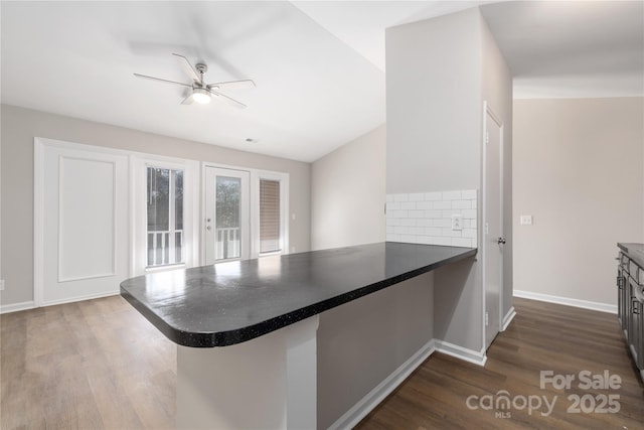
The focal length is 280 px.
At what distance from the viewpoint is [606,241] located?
3143 mm

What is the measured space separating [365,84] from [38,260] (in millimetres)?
4791

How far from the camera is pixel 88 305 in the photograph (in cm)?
350

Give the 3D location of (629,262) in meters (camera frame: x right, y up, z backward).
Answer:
(2.31, -0.36, -2.08)

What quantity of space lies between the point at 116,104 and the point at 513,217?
5387 millimetres

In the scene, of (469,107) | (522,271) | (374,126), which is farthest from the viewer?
(374,126)

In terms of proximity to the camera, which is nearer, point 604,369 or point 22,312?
point 604,369

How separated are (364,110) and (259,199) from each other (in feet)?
8.76

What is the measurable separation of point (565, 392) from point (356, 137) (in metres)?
4.90

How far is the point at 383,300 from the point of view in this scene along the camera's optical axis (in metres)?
1.70

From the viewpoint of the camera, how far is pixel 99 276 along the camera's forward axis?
3.82 m

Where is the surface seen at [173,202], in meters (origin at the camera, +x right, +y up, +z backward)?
(-2.41, 0.20, -4.49)

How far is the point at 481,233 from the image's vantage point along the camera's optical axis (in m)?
2.09

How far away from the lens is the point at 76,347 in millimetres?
2402

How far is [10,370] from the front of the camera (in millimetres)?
2061

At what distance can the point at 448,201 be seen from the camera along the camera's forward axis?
2164mm

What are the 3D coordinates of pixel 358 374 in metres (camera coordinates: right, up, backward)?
(0.20, -0.86, -1.49)

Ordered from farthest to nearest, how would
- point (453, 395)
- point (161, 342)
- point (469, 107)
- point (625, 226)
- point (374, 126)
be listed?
point (374, 126) → point (625, 226) → point (161, 342) → point (469, 107) → point (453, 395)

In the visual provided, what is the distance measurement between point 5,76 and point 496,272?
16.9 ft

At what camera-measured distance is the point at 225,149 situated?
16.8 ft

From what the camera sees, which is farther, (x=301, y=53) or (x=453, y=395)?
(x=301, y=53)

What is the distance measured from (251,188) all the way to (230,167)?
0.58m

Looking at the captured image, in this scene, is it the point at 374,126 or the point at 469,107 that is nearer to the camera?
the point at 469,107
